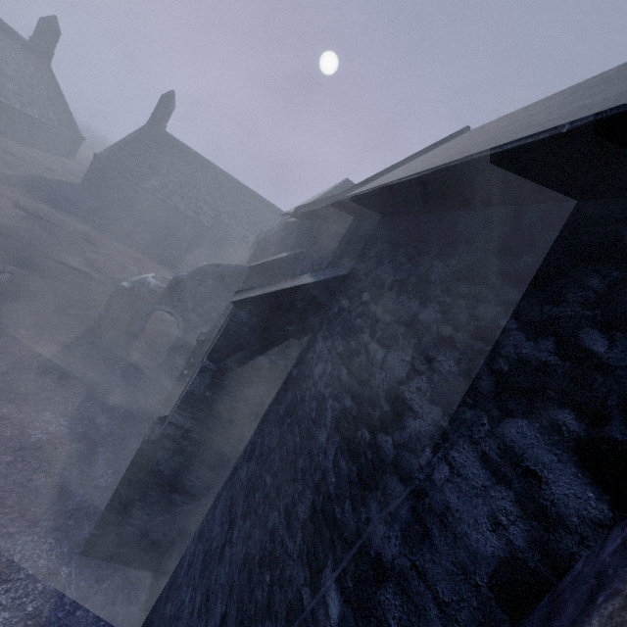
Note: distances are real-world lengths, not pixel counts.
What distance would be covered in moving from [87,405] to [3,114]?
120 ft

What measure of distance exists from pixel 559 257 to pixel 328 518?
2172 mm

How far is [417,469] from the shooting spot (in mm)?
1756

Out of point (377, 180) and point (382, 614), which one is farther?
point (377, 180)

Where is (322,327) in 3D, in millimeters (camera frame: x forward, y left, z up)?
(4211, -125, -191)

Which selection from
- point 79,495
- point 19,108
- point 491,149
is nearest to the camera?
point 491,149

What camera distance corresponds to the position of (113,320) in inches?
437

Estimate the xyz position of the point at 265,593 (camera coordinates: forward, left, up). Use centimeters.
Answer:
(238, 37, -213)

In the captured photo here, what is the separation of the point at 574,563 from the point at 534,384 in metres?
0.66

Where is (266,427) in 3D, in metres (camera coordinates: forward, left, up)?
(4.12, 0.61, -1.50)

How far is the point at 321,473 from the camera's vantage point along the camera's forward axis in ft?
8.31

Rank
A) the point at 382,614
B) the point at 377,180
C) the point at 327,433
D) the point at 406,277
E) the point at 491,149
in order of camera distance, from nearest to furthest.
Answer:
1. the point at 382,614
2. the point at 491,149
3. the point at 327,433
4. the point at 406,277
5. the point at 377,180

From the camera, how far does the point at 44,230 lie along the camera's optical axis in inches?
606

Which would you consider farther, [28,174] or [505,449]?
[28,174]

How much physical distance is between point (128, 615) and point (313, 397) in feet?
15.3

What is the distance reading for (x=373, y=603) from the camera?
5.18 feet

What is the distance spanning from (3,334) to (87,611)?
7025 mm

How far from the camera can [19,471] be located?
5488 millimetres

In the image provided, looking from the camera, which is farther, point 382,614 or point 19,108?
point 19,108

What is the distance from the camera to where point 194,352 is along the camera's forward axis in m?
8.77

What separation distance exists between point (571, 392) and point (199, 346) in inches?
339

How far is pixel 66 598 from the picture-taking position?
14.5 feet

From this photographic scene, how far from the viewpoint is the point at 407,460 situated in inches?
72.9
